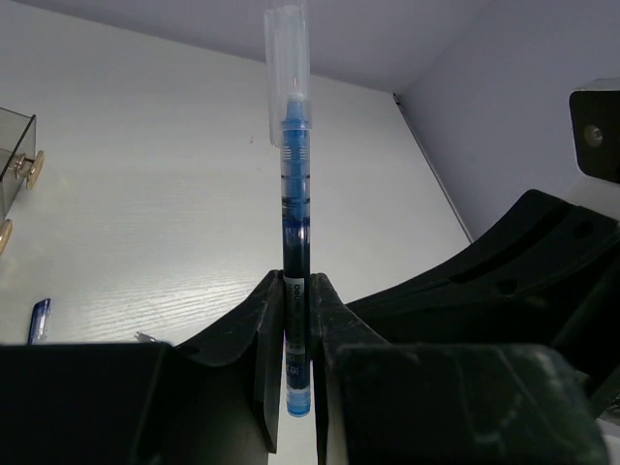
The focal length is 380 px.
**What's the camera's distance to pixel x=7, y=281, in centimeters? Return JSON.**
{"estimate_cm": 33.3}

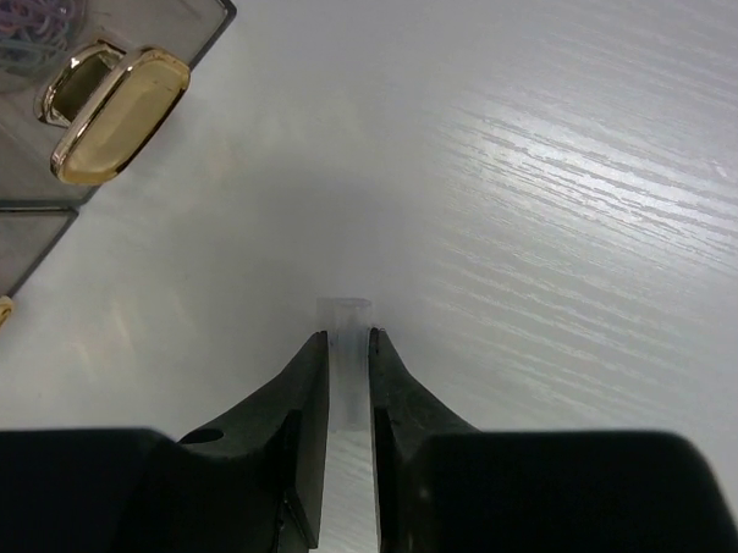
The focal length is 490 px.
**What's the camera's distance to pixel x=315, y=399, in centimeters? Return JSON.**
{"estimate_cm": 10.2}

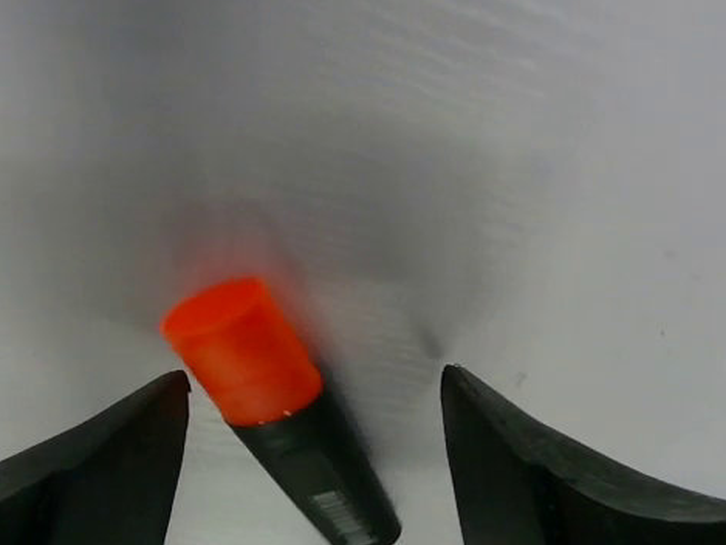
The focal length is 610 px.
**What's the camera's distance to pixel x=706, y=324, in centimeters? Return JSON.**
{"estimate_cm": 15.4}

